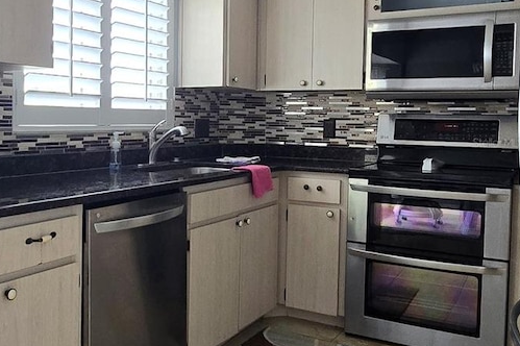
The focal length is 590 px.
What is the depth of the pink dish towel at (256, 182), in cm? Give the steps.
Edge pixels: (236, 166), (261, 198)
True size ≈ 21.1 cm
Size in the image = √((261 - 236)² + (198 - 166)²) = 41 px
Distance = focal length · true size / size in the image = 590 · 21.1 / 41 = 303.6 cm
